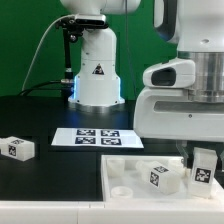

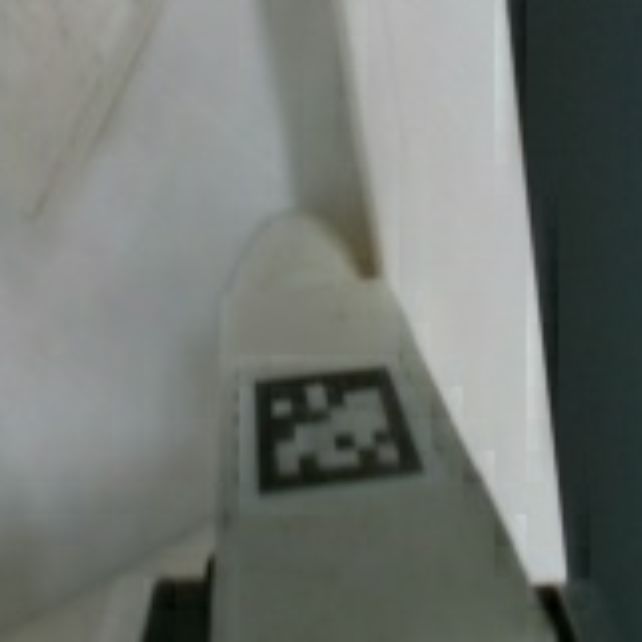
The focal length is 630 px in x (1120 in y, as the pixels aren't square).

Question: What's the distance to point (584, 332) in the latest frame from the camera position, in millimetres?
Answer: 151 millimetres

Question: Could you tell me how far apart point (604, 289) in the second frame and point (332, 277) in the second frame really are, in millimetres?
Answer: 71 millimetres

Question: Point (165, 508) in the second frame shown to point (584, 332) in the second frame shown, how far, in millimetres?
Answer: 101 millimetres

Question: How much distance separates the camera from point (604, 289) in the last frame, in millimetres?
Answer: 149 millimetres

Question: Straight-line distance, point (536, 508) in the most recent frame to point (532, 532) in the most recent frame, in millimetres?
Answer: 3 millimetres

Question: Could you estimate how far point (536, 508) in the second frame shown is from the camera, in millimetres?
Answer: 126 millimetres

